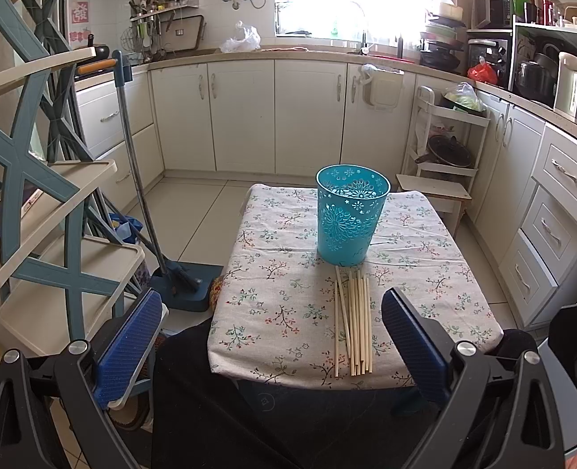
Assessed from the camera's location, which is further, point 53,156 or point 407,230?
point 407,230

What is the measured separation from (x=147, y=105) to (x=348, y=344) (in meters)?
1.591

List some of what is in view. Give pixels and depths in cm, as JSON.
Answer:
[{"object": "upright teal holder", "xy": [346, 216], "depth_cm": 43.7}, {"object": "table", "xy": [272, 306], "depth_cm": 43.3}]

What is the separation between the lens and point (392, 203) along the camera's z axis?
697 mm

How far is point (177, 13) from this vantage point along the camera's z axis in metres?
1.329

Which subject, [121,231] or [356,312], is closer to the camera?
[356,312]

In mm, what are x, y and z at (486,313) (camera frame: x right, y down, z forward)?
(371, 154, 396)

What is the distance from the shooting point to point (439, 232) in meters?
0.596

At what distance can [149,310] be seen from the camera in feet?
0.321

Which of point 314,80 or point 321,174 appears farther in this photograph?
point 314,80

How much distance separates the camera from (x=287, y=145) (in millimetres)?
1466

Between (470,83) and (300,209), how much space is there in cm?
126.9

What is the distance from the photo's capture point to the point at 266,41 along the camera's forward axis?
1.532 metres

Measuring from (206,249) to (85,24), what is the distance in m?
1.738

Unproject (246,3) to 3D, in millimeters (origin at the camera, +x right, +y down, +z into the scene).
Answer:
(-259, -1556, 1346)

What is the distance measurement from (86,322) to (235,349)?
0.216 m

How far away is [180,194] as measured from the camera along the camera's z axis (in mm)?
1531

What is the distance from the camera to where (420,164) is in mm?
1172
